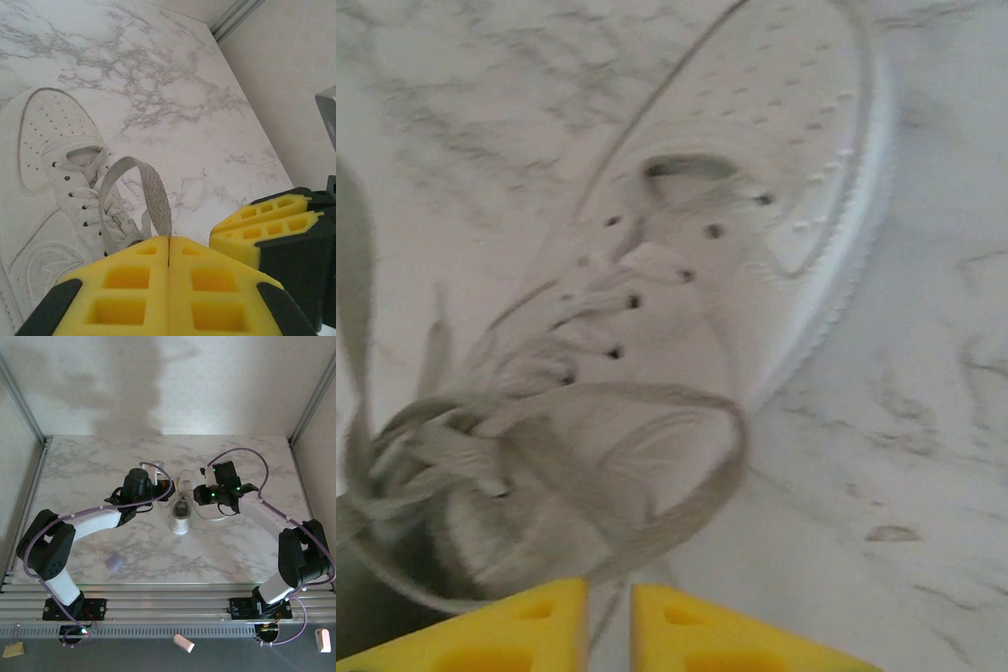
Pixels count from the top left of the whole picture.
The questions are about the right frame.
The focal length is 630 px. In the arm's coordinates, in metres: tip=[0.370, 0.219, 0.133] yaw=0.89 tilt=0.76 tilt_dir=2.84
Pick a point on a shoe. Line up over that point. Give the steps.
Shoe: pixel (750, 223)
Where the gripper would land: (736, 576)
Error right in the image ≈ 0.019 m
Error up in the image ≈ 0.084 m
Image right, in the arm's axes = (cos(yaw), sin(yaw)) = (cos(0.89), sin(0.89)) = (0.629, 0.777)
Image up, in the arm's axes = (-sin(yaw), cos(yaw)) = (-0.777, 0.629)
Move = error right × image right + error up × image up = 0.019 × (0.629, 0.777) + 0.084 × (-0.777, 0.629) = (-0.053, 0.068) m
Goal = tip + move = (0.370, 0.219) + (-0.053, 0.068) = (0.317, 0.287) m
Distance to move = √((-0.053)² + 0.068²) = 0.086 m
Lined up to begin with (within 0.02 m)? 0.086 ≥ 0.02, so no
